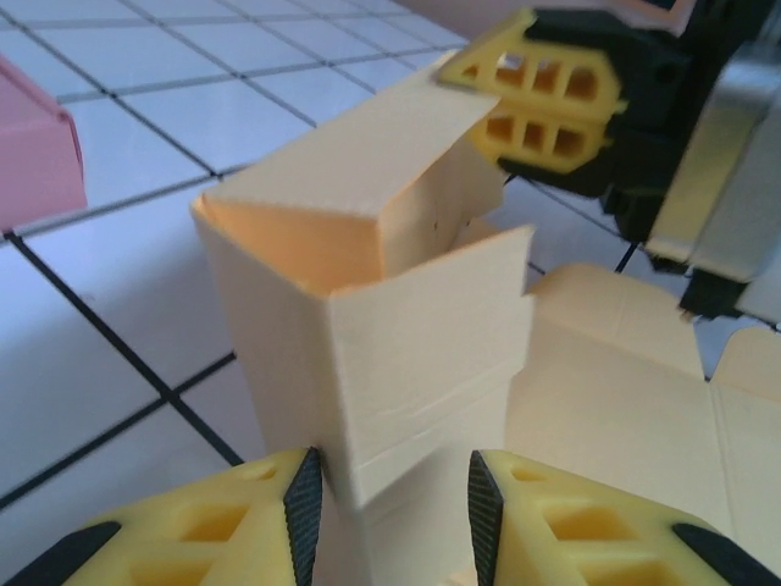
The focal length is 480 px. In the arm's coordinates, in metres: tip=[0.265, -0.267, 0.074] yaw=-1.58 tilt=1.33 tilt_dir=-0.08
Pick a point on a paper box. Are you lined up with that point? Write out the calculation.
Paper box: at (391, 331)
Going straight down, the gripper lands at: (395, 471)
Error right in the image ≈ -0.010 m
Error up in the image ≈ 0.004 m
Image right, in the arm's axes = (cos(yaw), sin(yaw)) = (cos(-1.58), sin(-1.58)) = (-0.009, -1.000)
Image up, in the arm's axes = (-sin(yaw), cos(yaw)) = (1.000, -0.009)
Move = error right × image right + error up × image up = -0.010 × (-0.009, -1.000) + 0.004 × (1.000, -0.009) = (0.004, 0.010) m
Goal = tip + move = (0.265, -0.267) + (0.004, 0.010) = (0.269, -0.257) m
Distance to move = √(0.004² + 0.010²) = 0.011 m
Lined up (within 0.02 m)? 0.011 < 0.02, so yes
